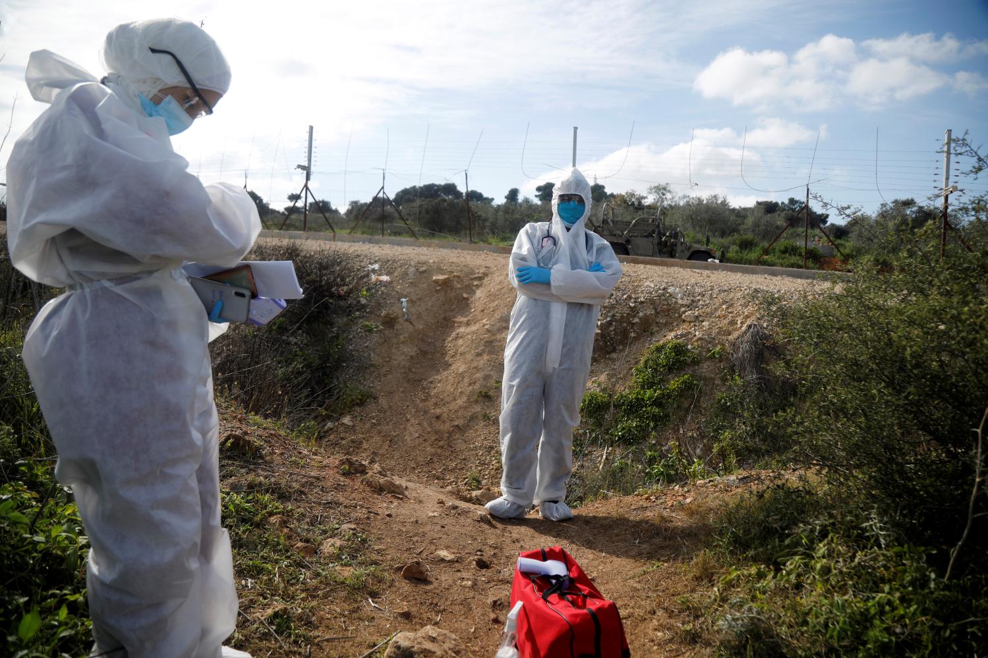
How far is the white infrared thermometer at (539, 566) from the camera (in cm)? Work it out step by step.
Edge pixels: (516, 564), (568, 569)
Actual size ≈ 18.4 cm
Apparent size = √((568 - 516)² + (569 - 564)²) = 52 px
Focal length ≈ 700 px
Depth = focal length · actual size / apparent size = 700 · 18.4 / 52 = 247.7 cm
